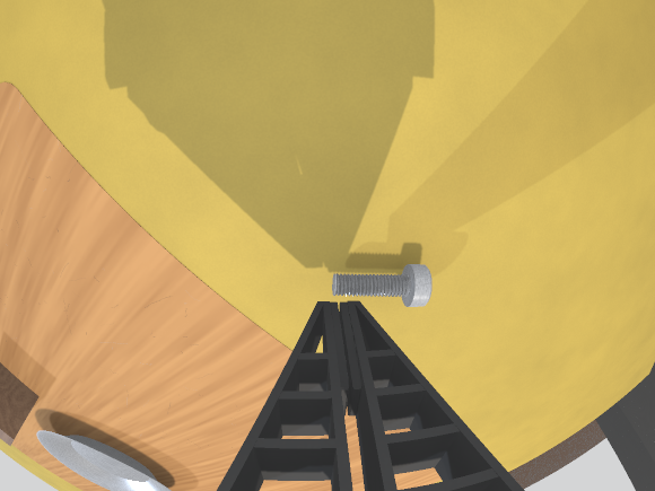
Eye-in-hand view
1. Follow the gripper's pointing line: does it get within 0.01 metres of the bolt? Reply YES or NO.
NO
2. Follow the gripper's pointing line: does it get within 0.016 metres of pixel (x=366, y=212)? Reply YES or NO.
NO
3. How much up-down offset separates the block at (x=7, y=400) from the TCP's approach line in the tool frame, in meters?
Looks like 0.115 metres down.
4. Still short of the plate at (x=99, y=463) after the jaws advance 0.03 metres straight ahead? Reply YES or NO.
NO
